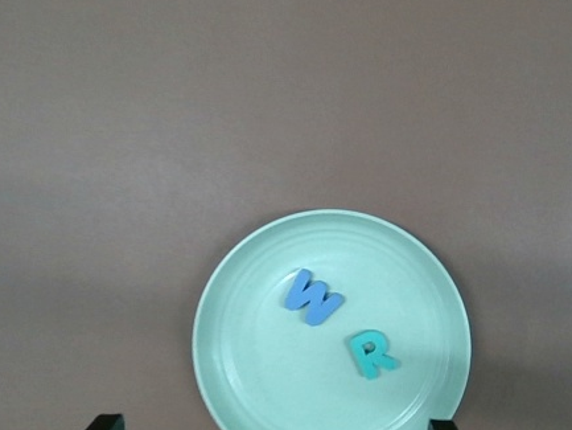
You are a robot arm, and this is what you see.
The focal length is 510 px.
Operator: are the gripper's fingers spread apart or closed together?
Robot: spread apart
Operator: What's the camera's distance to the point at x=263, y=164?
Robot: about 15.8 in
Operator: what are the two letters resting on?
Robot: a pale green plate
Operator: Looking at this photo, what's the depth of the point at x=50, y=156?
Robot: about 16.6 in
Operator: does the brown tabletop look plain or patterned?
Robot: plain
